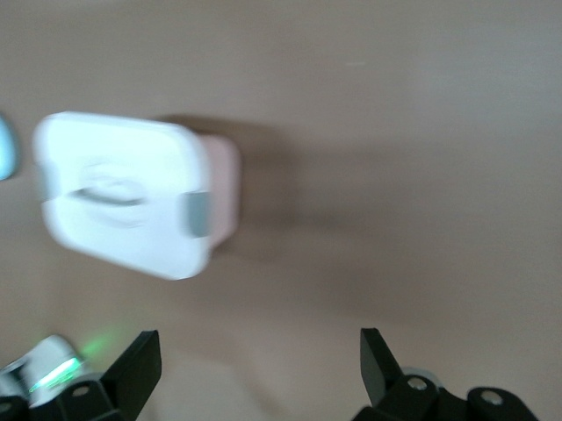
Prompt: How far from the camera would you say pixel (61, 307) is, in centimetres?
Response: ~97.3 cm

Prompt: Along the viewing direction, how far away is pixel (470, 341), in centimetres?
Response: ~52.7 cm

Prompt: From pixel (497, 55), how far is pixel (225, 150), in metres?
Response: ~0.400 m

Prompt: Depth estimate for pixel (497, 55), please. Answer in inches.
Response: ~16.7 in

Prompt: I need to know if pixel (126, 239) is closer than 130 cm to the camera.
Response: yes

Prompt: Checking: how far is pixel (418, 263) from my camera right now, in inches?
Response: ~20.8 in

